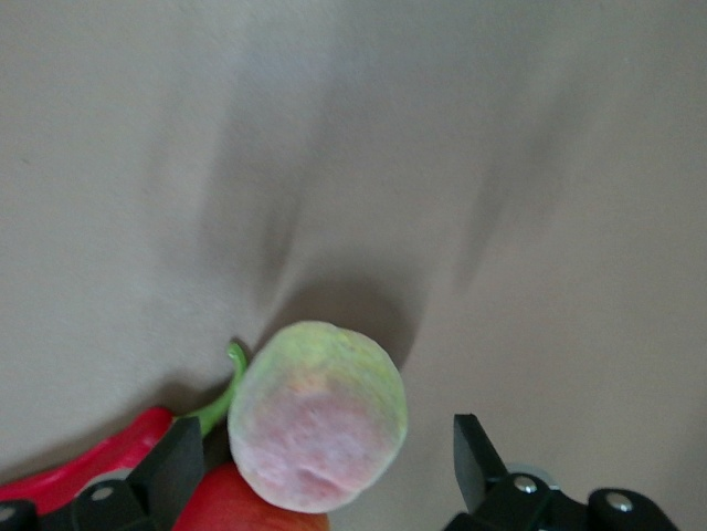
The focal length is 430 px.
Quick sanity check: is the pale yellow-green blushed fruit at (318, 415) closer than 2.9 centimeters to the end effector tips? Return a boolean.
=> True
